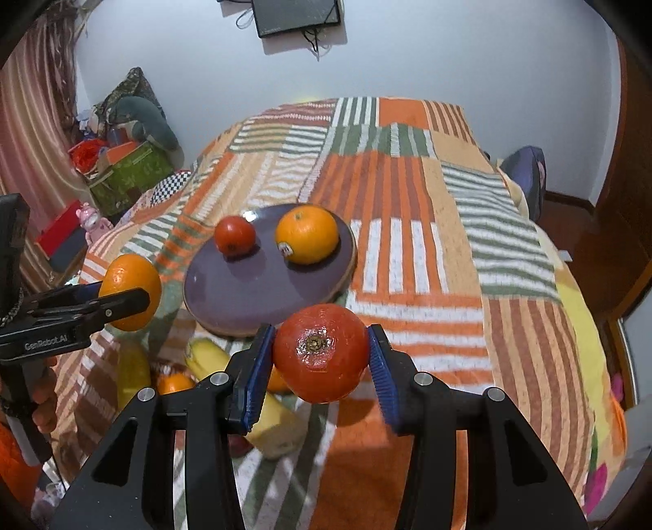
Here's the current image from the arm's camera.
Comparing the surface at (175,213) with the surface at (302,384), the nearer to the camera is the surface at (302,384).
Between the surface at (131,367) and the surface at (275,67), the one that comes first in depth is the surface at (131,367).
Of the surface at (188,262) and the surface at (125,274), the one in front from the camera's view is the surface at (125,274).
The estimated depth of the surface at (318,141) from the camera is 461mm.
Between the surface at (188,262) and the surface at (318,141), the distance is 341mm.
